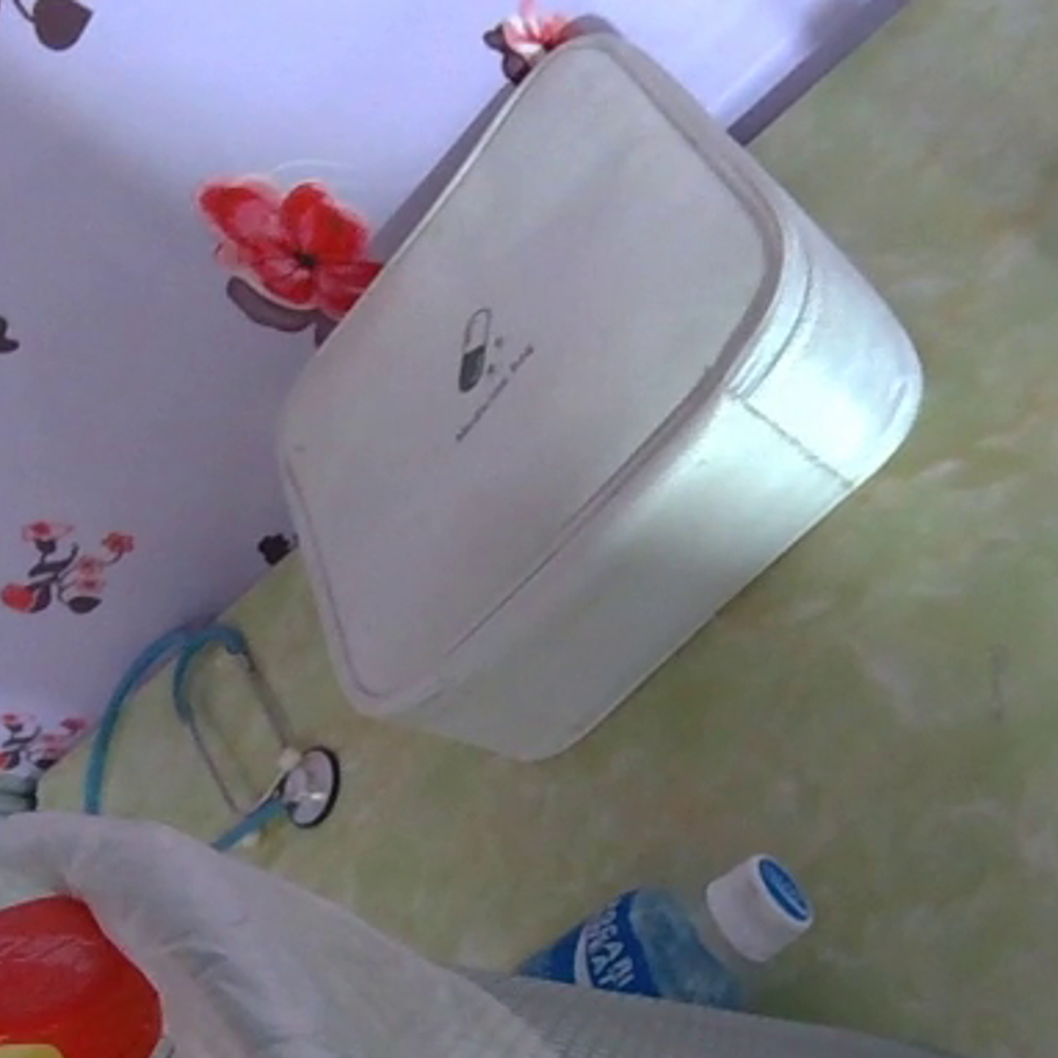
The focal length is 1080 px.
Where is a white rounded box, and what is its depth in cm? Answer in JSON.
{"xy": [573, 415], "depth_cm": 40.2}
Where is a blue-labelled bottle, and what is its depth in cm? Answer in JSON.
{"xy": [669, 940], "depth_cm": 36.3}
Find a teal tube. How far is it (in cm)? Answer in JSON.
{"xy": [186, 653], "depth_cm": 74.7}
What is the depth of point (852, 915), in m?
0.370
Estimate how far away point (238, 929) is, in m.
0.123
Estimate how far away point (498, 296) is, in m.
0.456
